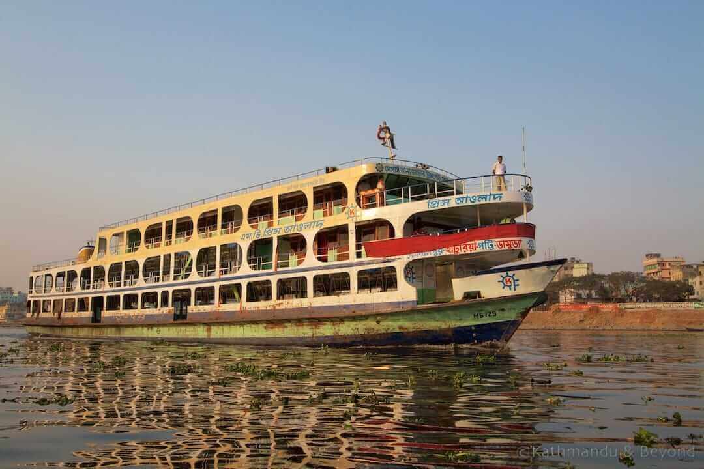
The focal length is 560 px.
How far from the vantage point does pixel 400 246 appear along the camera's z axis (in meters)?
20.3

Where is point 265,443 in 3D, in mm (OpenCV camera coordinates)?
(-1092, 2641, 7055)

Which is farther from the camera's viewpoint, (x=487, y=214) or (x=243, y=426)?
(x=487, y=214)

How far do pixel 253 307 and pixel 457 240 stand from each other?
10.8m

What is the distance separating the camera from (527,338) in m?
38.3

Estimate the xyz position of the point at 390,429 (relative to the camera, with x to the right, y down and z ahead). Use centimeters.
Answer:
(53, 272, 777)

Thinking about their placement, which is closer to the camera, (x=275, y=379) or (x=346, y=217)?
(x=275, y=379)

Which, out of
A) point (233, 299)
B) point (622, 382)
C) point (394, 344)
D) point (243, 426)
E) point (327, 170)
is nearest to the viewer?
point (243, 426)

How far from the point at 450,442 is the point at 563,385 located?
5.98 meters

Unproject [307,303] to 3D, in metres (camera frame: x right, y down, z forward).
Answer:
(-1.84, 2.86, 22.97)

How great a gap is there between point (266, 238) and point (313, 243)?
10.6 ft

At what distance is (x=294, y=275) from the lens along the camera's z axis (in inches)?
939

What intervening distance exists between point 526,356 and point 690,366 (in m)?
5.23

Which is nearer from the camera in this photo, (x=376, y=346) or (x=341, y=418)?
(x=341, y=418)

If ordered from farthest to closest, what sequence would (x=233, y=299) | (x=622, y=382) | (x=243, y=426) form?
(x=233, y=299) → (x=622, y=382) → (x=243, y=426)

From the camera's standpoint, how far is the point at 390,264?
20453mm

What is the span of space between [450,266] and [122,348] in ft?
49.7

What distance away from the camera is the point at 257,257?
25672mm

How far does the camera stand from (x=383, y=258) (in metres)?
20.7

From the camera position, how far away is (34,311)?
42188 mm

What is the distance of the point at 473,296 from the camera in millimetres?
19172

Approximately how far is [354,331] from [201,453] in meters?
14.4

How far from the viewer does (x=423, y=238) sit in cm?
1981
